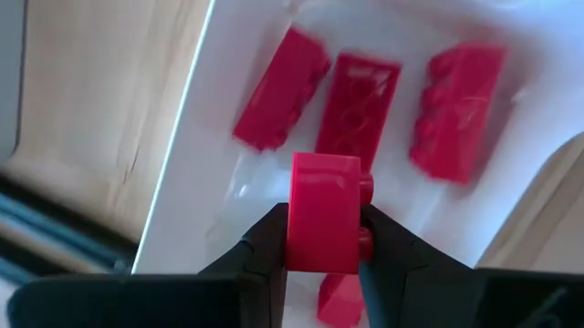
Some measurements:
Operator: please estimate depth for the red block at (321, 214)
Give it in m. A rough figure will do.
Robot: 0.08 meters
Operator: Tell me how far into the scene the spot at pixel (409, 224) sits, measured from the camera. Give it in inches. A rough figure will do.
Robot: 7 inches
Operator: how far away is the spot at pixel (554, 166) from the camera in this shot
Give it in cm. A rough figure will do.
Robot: 17 centimeters
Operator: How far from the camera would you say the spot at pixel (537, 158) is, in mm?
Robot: 116 millimeters
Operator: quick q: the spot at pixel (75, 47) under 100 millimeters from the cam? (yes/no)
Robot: no
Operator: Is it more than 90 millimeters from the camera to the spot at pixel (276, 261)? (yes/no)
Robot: no
